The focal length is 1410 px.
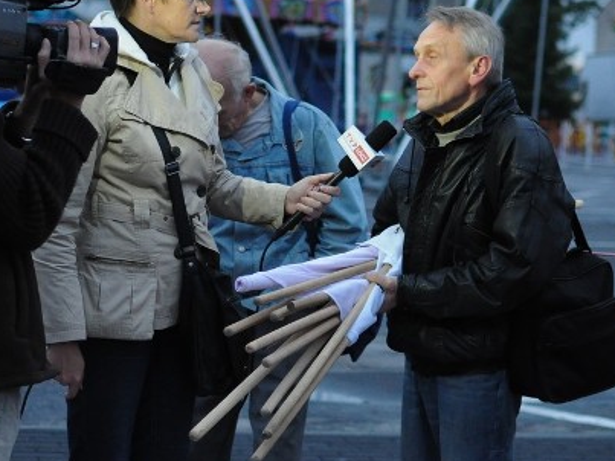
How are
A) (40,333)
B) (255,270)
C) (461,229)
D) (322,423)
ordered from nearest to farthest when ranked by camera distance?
(40,333) < (461,229) < (255,270) < (322,423)

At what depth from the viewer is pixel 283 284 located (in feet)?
13.6

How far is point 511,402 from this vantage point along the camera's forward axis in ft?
14.0

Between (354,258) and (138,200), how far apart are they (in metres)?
0.68

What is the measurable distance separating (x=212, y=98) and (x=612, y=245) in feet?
46.8

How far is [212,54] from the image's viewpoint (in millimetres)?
5043

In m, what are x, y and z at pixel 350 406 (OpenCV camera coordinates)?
(0.25, 1.03, 8.33)

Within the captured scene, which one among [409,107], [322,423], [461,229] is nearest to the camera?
[461,229]

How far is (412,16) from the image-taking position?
7067cm

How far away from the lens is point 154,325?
407 centimetres

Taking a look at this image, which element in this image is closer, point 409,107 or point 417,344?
point 417,344

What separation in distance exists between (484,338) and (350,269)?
439 mm

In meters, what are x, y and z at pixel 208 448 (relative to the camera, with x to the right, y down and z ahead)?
(-0.34, 0.75, 4.87)

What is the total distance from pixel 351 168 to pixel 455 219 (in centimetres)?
45

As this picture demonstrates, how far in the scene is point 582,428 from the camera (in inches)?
318

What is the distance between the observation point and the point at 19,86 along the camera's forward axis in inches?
136

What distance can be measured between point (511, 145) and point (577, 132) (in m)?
56.9

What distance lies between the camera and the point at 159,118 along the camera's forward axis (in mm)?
4084

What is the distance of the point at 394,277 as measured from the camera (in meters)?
4.16

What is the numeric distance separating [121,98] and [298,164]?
127cm

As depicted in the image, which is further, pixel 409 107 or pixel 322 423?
pixel 409 107

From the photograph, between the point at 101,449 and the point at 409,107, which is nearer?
the point at 101,449

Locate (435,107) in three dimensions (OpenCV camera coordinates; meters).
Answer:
(0.39, -0.37, 4.23)
